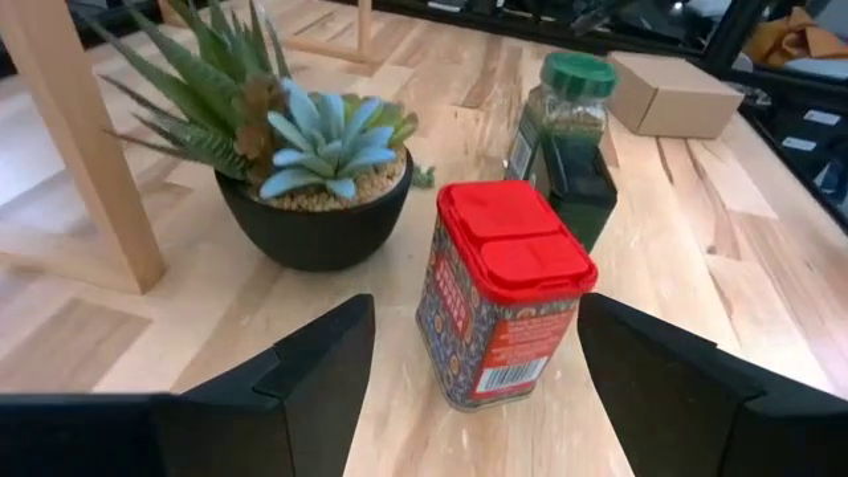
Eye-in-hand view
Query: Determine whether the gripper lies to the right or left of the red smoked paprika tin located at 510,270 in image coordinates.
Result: Left.
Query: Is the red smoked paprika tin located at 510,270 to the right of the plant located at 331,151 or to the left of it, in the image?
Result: Right.
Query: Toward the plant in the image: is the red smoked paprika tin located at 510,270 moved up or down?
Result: Up.
